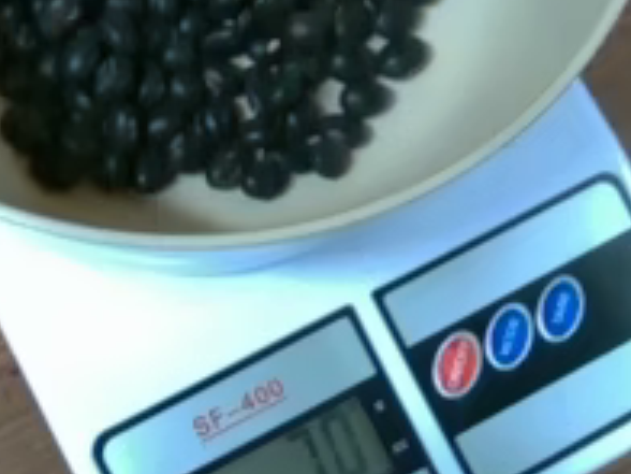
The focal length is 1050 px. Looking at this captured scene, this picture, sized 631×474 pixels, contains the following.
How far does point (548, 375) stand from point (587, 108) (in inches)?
2.62

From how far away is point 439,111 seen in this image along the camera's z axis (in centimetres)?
22.9

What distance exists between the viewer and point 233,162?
9.03 inches

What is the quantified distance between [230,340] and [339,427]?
1.27 inches

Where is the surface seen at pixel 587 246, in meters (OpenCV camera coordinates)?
(0.066, 0.003, 0.253)

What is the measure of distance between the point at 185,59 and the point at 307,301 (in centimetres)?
6.1

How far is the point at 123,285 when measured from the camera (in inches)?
9.46

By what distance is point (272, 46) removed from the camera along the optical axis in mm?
241

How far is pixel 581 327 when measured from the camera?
0.250 meters

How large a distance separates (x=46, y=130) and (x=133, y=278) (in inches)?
1.52

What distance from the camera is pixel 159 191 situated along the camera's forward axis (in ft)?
0.750

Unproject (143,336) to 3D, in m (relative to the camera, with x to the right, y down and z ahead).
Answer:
(-0.039, 0.023, 0.238)

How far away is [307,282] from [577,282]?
0.065m

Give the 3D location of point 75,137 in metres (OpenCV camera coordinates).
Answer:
(-0.052, -0.021, 0.229)

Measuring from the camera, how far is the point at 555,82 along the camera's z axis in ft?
0.581

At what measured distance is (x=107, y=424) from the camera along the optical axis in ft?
0.766

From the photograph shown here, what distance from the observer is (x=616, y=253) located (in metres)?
0.254

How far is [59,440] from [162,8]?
3.89 inches
